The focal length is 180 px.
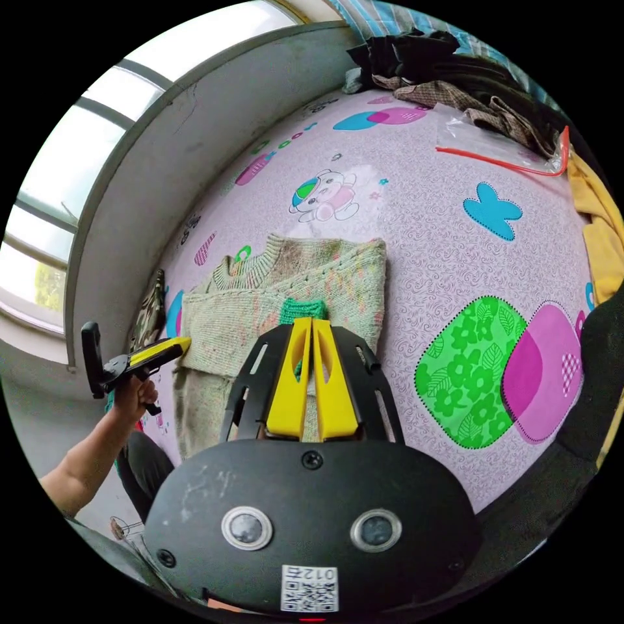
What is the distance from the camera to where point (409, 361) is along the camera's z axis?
19.4cm

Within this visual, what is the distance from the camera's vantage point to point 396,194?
9.66 inches

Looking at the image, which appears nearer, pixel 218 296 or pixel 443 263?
pixel 443 263

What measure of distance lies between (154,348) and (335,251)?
426 millimetres

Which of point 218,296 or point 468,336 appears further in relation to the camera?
point 218,296

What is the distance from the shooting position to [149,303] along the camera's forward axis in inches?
24.93

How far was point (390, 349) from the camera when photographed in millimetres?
208

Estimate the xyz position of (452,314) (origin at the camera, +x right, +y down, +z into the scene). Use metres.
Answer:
(0.165, -0.004, 0.180)

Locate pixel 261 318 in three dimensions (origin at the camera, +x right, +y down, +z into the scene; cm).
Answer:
(-8.0, 0.1, 27.2)

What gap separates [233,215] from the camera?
47.5cm

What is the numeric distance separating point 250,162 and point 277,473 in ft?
2.917

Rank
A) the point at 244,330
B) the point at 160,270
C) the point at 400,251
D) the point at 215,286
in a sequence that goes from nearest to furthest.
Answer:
1. the point at 400,251
2. the point at 244,330
3. the point at 215,286
4. the point at 160,270

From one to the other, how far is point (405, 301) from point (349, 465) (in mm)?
207

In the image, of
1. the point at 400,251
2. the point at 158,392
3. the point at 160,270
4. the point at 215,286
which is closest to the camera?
the point at 400,251

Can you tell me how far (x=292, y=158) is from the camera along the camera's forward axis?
1.372 ft

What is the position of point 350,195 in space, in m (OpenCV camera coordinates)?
(0.066, -0.226, 0.289)

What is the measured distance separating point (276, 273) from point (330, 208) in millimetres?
157

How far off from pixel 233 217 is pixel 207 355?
40.8cm

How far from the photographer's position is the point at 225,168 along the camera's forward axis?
691 mm

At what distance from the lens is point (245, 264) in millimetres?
369

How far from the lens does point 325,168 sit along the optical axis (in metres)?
0.339

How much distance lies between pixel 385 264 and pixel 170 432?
2.508ft

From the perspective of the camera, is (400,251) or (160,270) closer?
(400,251)
